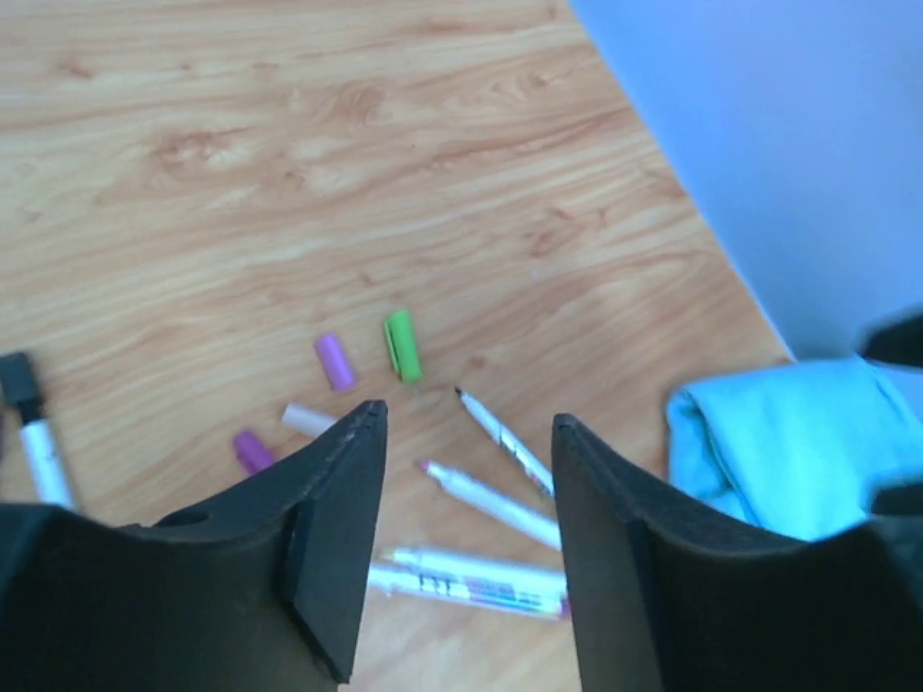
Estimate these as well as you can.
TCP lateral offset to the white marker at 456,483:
0.8 cm left
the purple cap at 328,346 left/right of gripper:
left
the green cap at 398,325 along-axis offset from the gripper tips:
13.9 cm
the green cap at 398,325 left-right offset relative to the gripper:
4.4 cm left
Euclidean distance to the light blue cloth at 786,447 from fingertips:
32.3 cm
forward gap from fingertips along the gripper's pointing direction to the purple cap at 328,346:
11.7 cm
